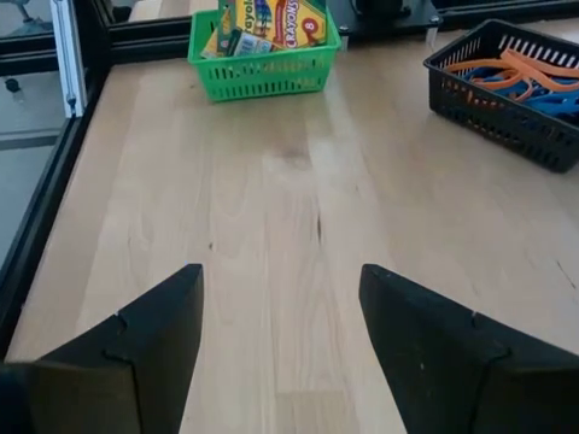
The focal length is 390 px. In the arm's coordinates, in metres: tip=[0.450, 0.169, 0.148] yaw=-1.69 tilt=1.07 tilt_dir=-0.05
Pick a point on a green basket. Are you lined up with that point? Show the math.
Green basket: at (264, 75)
Where the gripper would land, going straight down: (301, 420)
Offset right in the picture ≈ -0.011 m
Offset up in the picture ≈ 0.316 m
Picture right, in the arm's axes = (cos(yaw), sin(yaw)) = (cos(-1.69), sin(-1.69)) = (-0.119, -0.993)
Picture up, in the arm's axes = (-sin(yaw), cos(yaw)) = (0.993, -0.119)
Move = offset right × picture right + offset up × picture up = -0.011 × (-0.119, -0.993) + 0.316 × (0.993, -0.119) = (0.315, -0.027) m
New position = tip + move = (0.450, 0.169) + (0.315, -0.027) = (0.765, 0.142) m
Distance to move = √(0.315² + (-0.027)²) = 0.316 m
Lined up (within 0.02 m)? 0.316 ≥ 0.02, so no
